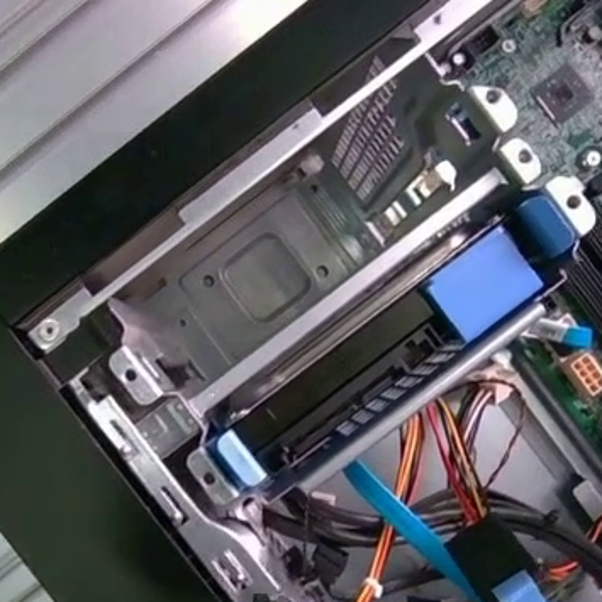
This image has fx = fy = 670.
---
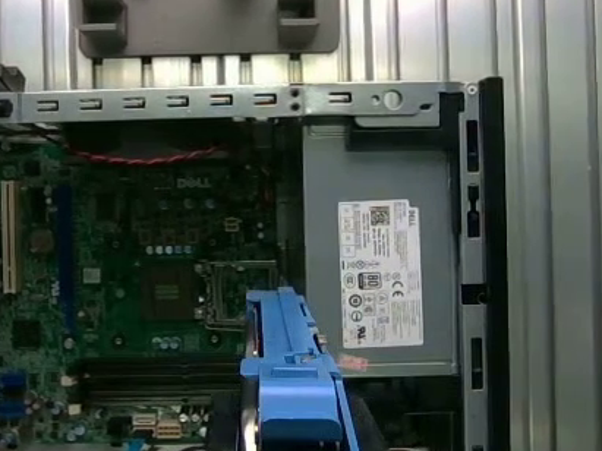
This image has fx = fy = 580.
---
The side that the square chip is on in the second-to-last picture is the right.
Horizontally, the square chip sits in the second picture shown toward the left.
